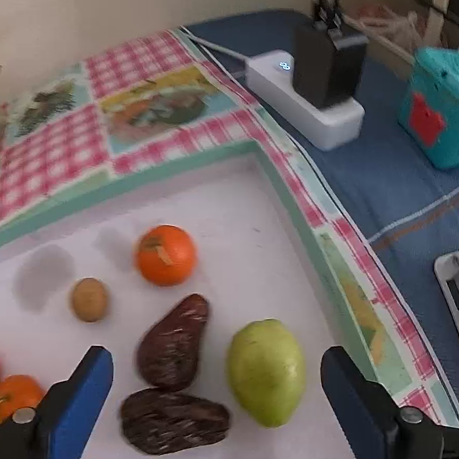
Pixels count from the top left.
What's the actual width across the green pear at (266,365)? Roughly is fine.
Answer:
about 37mm
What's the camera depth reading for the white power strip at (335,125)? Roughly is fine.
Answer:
about 217mm
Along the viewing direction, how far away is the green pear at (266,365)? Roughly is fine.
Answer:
about 138mm
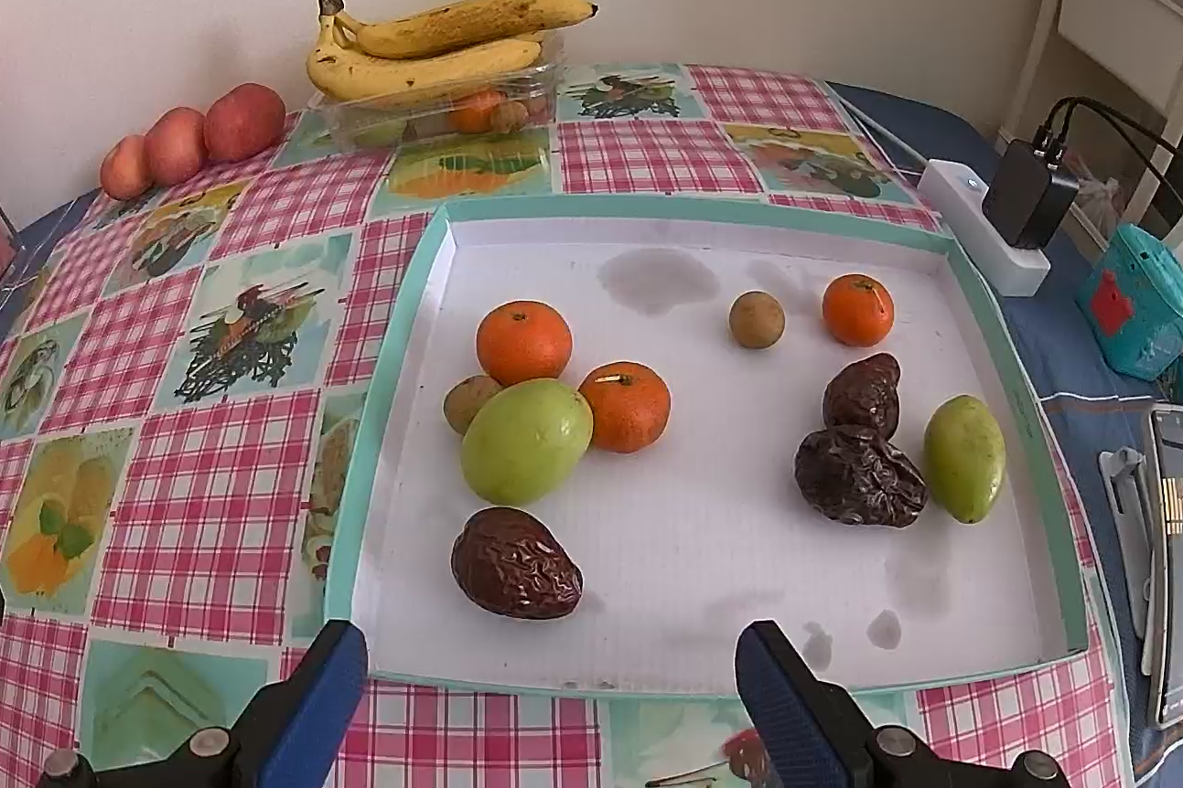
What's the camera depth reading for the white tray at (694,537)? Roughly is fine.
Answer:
about 204mm
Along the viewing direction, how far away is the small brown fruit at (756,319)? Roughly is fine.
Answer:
about 227mm
